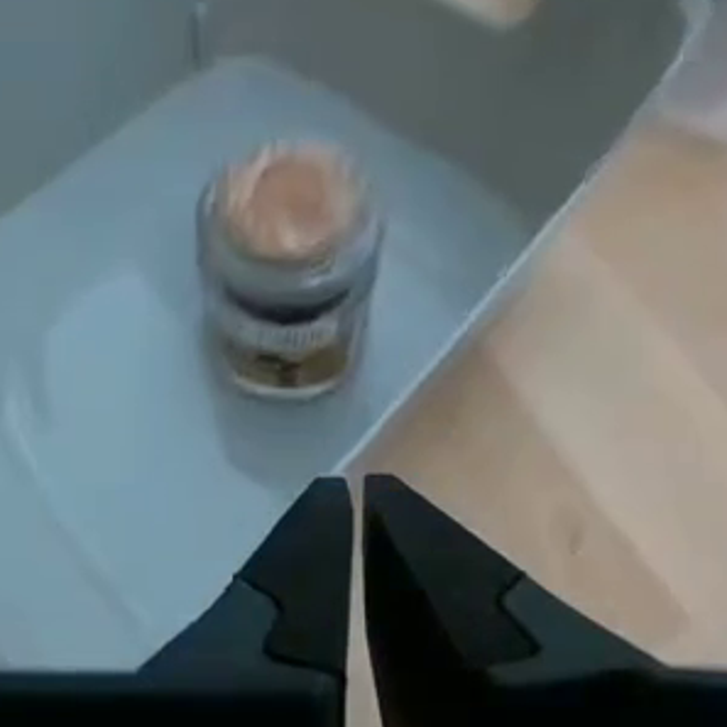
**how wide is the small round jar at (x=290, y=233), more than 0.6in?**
Yes.

